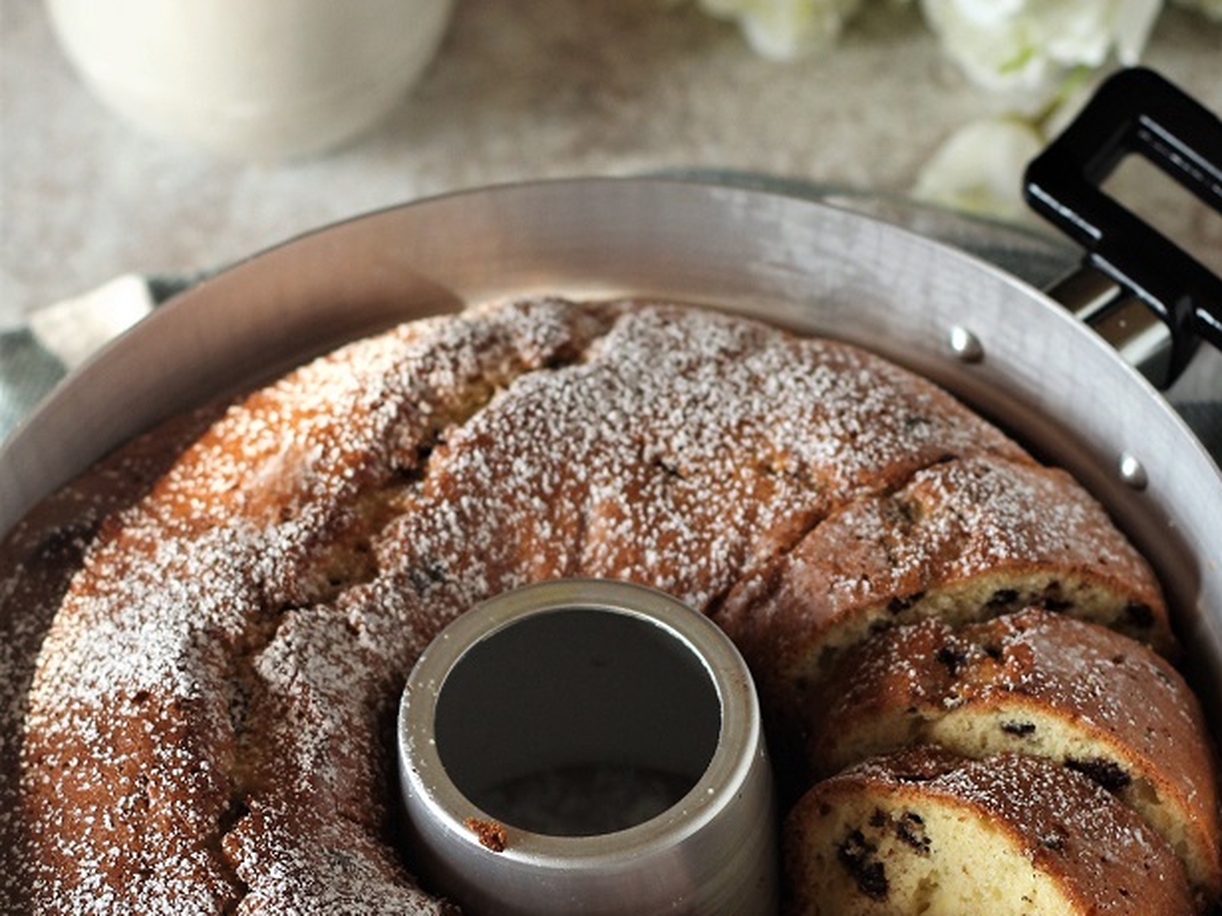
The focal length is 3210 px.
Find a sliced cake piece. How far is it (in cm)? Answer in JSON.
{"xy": [940, 571], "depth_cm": 64.0}
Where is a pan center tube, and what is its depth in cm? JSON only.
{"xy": [589, 773], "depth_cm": 67.1}
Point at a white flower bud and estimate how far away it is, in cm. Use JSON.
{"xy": [1058, 26], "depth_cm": 80.3}
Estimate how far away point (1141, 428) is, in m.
0.672
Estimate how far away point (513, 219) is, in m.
0.704
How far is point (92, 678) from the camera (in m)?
0.629
